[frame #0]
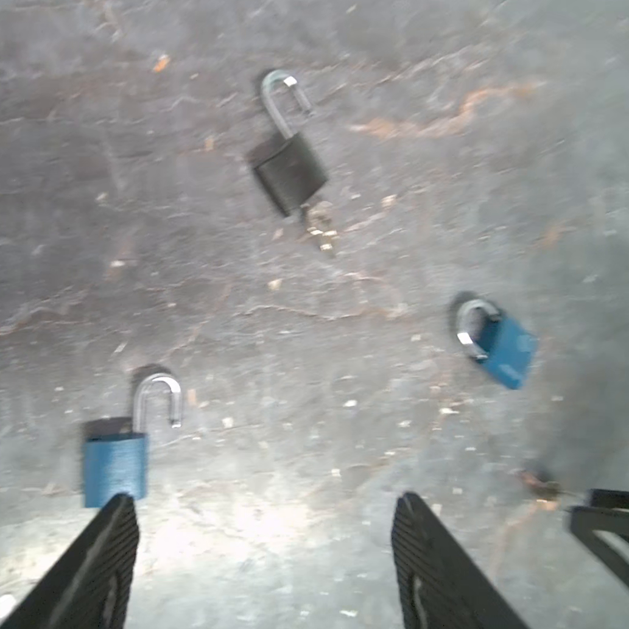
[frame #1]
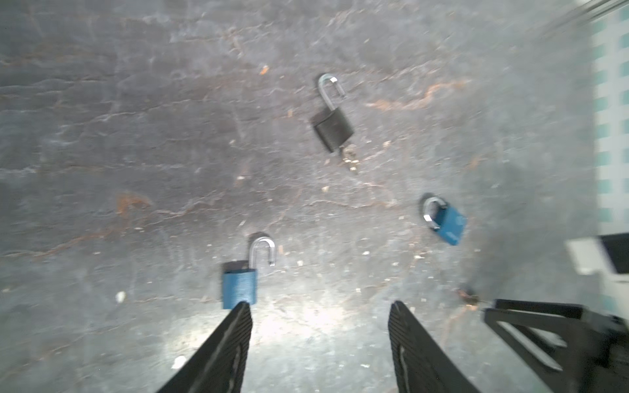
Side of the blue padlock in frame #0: right.
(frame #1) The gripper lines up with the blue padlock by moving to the right.
